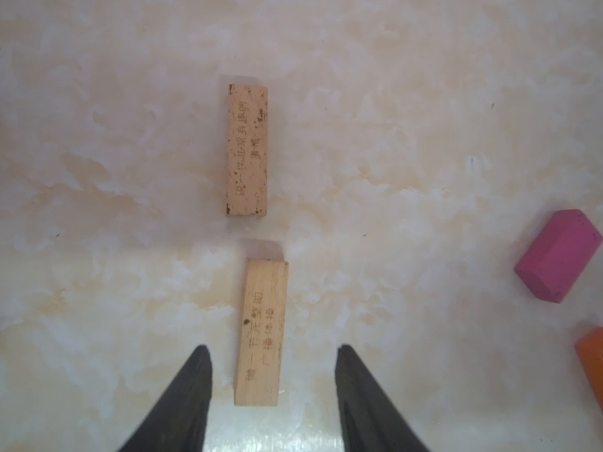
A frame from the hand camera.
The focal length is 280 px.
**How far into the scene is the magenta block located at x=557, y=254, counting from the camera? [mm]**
Looks like 192 millimeters.

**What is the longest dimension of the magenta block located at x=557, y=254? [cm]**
It's about 6.5 centimeters long.

